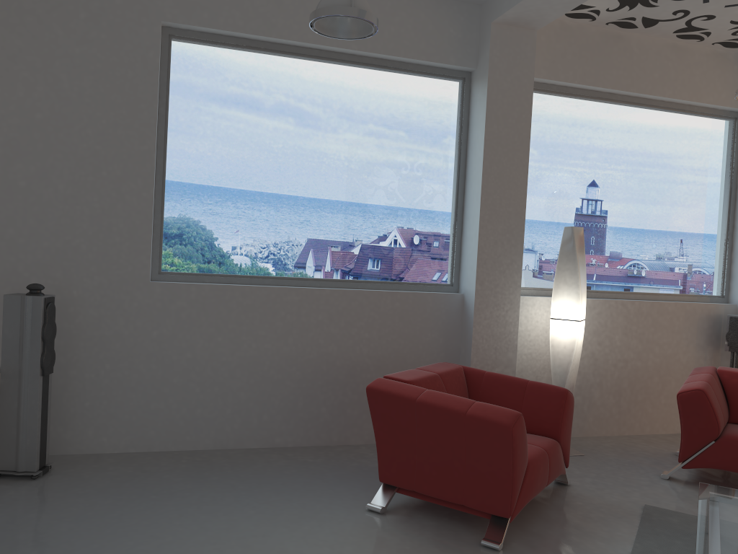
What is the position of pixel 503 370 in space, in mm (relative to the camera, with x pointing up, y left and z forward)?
(-740, -1066, 5070)

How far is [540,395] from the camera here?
4147 mm

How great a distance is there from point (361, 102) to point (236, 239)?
1.44 m

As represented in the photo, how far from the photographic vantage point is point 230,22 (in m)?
4.54

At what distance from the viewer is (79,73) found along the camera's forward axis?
427 centimetres

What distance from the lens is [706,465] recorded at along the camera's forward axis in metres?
4.36

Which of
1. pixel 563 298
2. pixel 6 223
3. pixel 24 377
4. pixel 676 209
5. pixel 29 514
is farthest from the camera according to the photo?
pixel 676 209

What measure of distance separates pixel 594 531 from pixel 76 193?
3.86m

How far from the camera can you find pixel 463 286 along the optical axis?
17.0ft

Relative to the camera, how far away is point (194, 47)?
15.1 feet

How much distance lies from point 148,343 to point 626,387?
4.04 meters

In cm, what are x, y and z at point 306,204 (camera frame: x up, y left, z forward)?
(55, 48, 489)

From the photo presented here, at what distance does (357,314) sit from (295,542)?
6.57 ft

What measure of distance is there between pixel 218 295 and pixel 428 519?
2.13m

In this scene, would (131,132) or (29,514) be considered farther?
(131,132)

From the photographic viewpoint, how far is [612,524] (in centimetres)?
368

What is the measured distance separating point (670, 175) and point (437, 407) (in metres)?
3.72

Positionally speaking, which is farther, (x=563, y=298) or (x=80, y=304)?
(x=563, y=298)

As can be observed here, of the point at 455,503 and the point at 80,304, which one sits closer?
the point at 455,503

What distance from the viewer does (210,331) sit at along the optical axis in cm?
460

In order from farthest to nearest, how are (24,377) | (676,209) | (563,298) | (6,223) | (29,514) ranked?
(676,209)
(563,298)
(6,223)
(24,377)
(29,514)

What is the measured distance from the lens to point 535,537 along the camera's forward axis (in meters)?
3.44

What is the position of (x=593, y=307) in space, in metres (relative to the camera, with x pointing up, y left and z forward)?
(-0.26, -1.94, 5.52)
